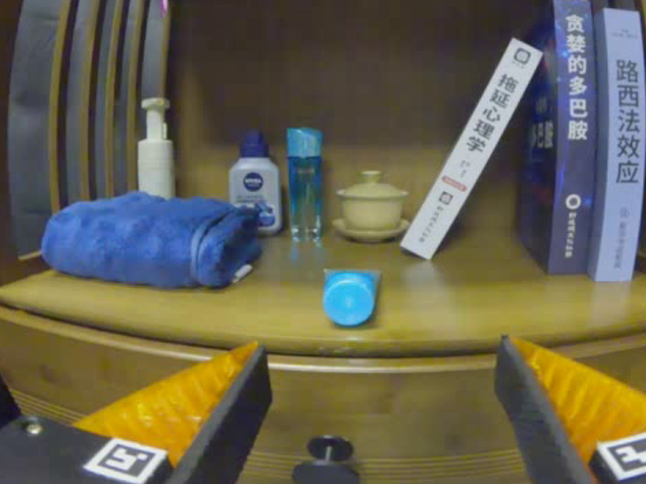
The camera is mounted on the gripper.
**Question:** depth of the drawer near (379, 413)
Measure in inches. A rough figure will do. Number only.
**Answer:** 9

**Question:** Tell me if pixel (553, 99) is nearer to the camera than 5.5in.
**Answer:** No.

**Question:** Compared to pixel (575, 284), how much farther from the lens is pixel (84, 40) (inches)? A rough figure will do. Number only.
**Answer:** 3

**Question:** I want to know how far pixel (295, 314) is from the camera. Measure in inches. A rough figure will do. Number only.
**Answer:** 12

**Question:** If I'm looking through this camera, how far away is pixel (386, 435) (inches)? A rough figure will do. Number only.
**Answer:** 9

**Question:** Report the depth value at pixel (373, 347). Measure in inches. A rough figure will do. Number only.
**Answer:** 10

